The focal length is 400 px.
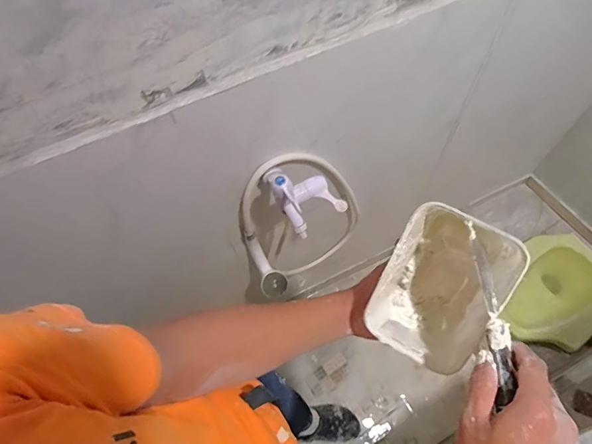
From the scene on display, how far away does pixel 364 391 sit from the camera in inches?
54.41

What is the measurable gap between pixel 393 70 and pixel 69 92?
1.726 ft

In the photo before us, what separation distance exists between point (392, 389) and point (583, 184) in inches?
39.57

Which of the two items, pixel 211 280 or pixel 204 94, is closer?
pixel 204 94

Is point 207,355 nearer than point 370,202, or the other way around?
point 207,355

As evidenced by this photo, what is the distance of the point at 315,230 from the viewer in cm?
107.1

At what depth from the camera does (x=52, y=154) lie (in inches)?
20.58

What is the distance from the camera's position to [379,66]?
2.242 feet

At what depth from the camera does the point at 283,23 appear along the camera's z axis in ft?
1.735

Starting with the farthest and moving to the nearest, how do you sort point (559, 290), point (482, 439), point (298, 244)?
point (559, 290)
point (298, 244)
point (482, 439)

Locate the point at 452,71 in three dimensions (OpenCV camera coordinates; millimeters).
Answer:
(327, -314, 828)

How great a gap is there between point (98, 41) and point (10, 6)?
81 millimetres

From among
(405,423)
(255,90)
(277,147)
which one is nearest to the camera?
(255,90)

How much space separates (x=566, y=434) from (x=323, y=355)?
45.86 inches

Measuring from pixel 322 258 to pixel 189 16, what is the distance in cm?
83.8

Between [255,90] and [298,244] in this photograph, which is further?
[298,244]

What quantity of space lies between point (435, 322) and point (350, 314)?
10.4 cm

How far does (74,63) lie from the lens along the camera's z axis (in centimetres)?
44.7

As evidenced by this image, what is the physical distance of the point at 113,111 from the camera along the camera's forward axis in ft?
1.694

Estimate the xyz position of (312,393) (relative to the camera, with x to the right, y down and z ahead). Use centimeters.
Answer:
(5.7, 60.1, 139.6)

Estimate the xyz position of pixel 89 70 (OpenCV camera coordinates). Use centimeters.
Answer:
(-24.0, -17.6, 46.1)

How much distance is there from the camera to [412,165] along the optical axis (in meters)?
1.090

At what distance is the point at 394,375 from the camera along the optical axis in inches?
53.89
